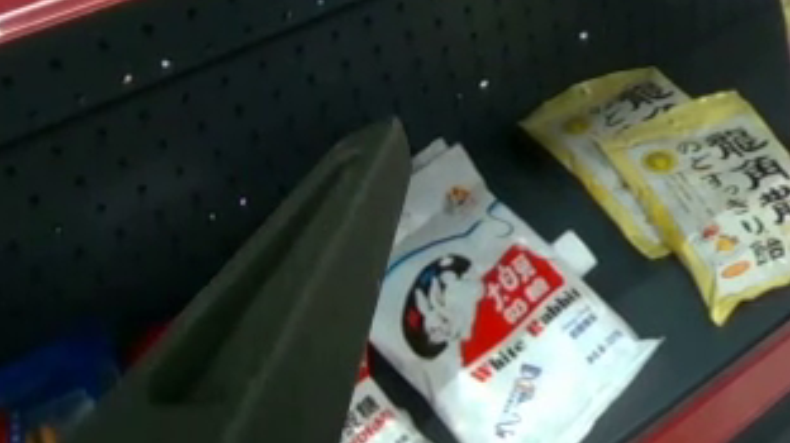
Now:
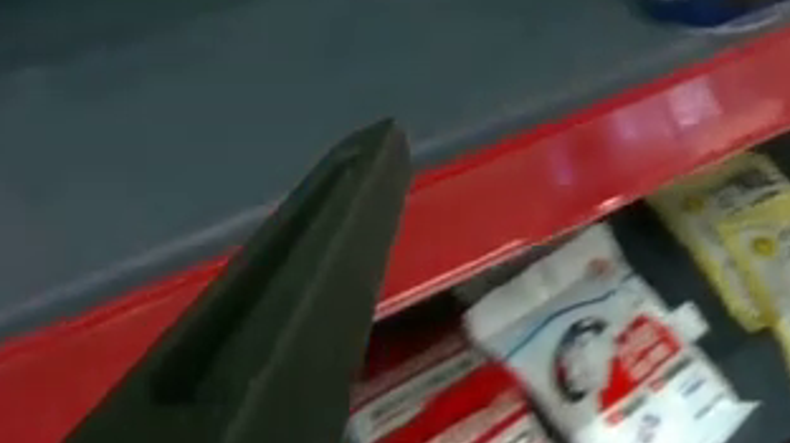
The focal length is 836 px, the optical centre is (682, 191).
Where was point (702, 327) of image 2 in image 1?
[590, 258]
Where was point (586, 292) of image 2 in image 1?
[445, 227]
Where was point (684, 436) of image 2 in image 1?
[575, 385]
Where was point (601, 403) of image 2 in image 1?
[466, 355]
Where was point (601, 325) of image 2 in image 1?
[464, 263]
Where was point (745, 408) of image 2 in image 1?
[647, 347]
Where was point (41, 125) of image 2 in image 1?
out of view
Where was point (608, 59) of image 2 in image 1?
out of view
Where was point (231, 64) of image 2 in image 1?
out of view
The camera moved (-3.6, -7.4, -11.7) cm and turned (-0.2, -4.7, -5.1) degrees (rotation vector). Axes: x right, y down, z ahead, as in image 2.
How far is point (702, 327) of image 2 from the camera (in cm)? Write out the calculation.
Same point in image 1: (590, 258)
Lens distortion: small
With the camera's turn undone = (590, 258) rotated by (0.2, 4.7, 5.1) degrees = (653, 249)
Parallax in y = 249 - 327 = -78 px
Pixels from centre = 249 - 191 = 58 px
Depth = (focal length × move down - pixels from centre × move ahead) / parallax = (836 × (-7.4) - 58 × (-11.7)) / (-78) = (-6186.4 - (-678.6)) / (-78) = -5507.8 / (-78) = 70.6 cm
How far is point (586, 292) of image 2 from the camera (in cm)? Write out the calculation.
Same point in image 1: (445, 227)
Lens distortion: small
With the camera's turn undone = (445, 227) rotated by (0.2, 4.7, 5.1) degrees = (515, 206)
Parallax in y = 206 - 292 = -86 px
Pixels from centre = 206 - 191 = 15 px
Depth = (focal length × move down - pixels from centre × move ahead) / parallax = (836 × (-7.4) - 15 × (-11.7)) / (-86) = (-6186.4 - (-175.5)) / (-86) = -6010.9 / (-86) = 69.9 cm
